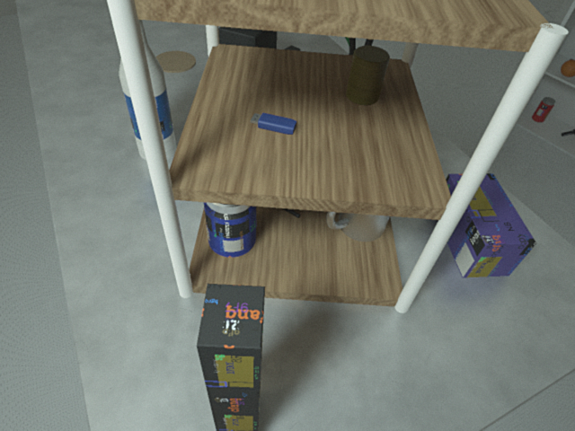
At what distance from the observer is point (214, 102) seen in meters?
0.461

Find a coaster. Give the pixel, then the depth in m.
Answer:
(176, 61), 0.860 m

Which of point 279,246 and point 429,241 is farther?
point 279,246

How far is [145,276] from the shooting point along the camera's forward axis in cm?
51.2

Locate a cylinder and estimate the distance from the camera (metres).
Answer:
[367, 74], 0.449 metres

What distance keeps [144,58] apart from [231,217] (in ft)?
0.714

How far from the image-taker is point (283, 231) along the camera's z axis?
555 millimetres

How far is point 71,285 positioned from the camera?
0.497 m

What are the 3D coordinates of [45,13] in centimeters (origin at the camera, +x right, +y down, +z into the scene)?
(-57.8, -48.2, 97.5)

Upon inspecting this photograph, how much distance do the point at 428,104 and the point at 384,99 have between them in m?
2.014

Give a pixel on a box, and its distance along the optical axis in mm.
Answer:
(233, 354), 244 mm

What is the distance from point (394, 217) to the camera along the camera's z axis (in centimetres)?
60.7

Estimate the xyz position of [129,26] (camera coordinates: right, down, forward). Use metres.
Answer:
(-0.098, -0.118, 0.254)

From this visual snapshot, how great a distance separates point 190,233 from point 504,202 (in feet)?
1.388

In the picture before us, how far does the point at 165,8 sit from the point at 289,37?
79.1cm

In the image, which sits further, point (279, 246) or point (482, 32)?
point (279, 246)

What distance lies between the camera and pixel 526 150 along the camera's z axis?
209.3 centimetres

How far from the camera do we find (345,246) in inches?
21.45

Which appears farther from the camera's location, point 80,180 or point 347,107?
point 80,180

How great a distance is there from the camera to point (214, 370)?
26.4 centimetres
